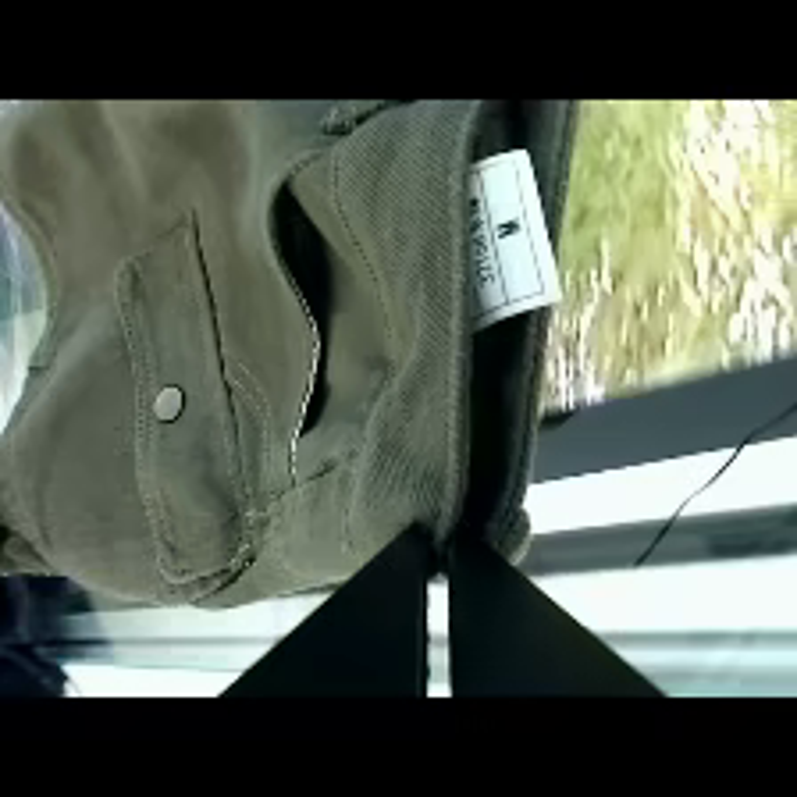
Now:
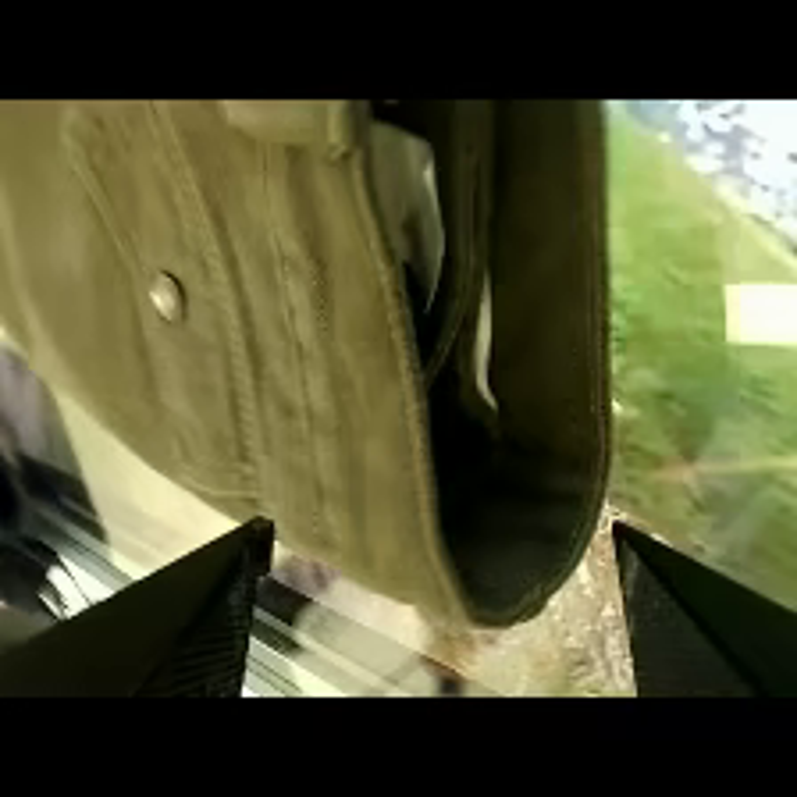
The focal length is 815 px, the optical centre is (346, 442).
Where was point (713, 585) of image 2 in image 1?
on the gripper
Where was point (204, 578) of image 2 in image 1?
on the gripper
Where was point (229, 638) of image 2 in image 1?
on the gripper
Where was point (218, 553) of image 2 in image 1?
on the gripper
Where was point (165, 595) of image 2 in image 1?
on the gripper
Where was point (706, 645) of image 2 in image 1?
on the gripper
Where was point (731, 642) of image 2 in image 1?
on the gripper
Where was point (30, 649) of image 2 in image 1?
on the gripper
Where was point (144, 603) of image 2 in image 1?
on the gripper
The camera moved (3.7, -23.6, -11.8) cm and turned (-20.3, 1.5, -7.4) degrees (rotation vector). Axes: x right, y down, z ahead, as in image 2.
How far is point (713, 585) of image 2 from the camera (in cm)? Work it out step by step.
Same point in image 1: it moves with the camera, so can't triangulate
Depth ~ 13.2 cm
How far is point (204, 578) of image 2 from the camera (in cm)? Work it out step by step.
Same point in image 1: it moves with the camera, so can't triangulate
Depth ~ 13.5 cm
